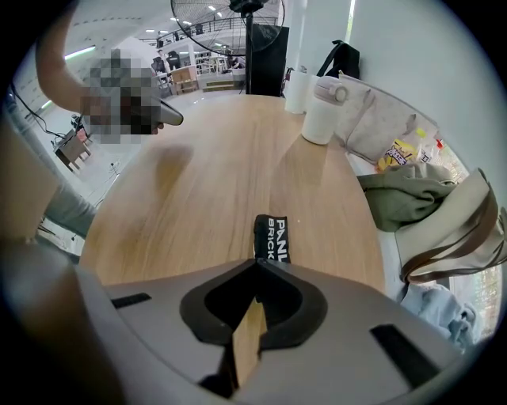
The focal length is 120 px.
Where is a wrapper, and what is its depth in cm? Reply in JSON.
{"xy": [272, 235], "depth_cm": 12.9}
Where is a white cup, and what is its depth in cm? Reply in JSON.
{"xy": [322, 119], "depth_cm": 18.6}
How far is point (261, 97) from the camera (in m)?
0.429
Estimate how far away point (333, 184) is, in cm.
17.5
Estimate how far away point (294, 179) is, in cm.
17.6
